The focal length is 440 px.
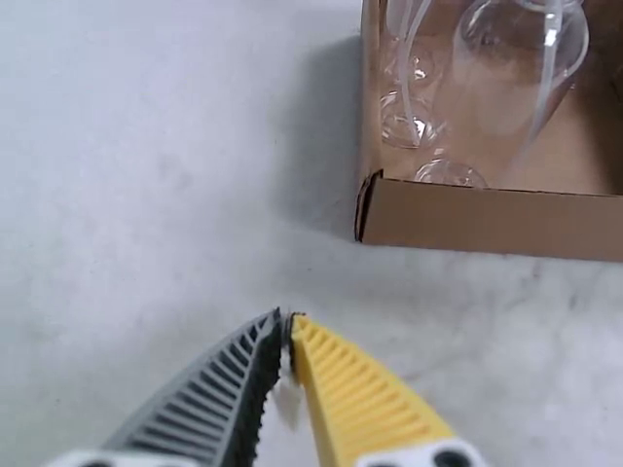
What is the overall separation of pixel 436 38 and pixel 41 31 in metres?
0.245

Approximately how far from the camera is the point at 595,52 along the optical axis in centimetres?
26.8

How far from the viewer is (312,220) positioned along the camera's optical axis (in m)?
0.208

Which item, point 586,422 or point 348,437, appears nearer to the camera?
point 348,437

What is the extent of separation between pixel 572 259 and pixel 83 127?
0.254m

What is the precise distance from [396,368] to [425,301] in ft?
0.105

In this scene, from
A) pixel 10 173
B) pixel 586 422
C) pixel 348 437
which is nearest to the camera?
pixel 348 437

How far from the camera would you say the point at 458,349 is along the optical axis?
18.0 centimetres

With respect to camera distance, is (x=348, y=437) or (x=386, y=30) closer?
(x=348, y=437)

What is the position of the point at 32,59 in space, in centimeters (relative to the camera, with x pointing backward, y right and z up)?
(-26.2, -16.7, 10.4)

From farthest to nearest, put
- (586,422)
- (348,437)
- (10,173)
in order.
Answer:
(10,173)
(586,422)
(348,437)

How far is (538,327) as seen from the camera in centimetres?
18.4

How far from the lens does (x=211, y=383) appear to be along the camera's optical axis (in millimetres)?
97

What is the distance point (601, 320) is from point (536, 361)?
3.5cm

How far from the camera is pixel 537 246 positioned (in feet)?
0.649

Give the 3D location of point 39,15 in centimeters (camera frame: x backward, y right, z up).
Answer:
(-28.3, -17.7, 14.2)

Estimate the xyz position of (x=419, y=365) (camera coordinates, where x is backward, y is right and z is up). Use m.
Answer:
(-0.177, 0.043, -0.053)

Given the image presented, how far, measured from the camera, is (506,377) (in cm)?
17.5

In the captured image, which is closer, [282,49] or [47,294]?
[47,294]

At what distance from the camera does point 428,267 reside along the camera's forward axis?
197mm

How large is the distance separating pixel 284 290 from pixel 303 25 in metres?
0.173

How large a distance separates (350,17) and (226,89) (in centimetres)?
9.3

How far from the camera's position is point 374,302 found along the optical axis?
190 millimetres
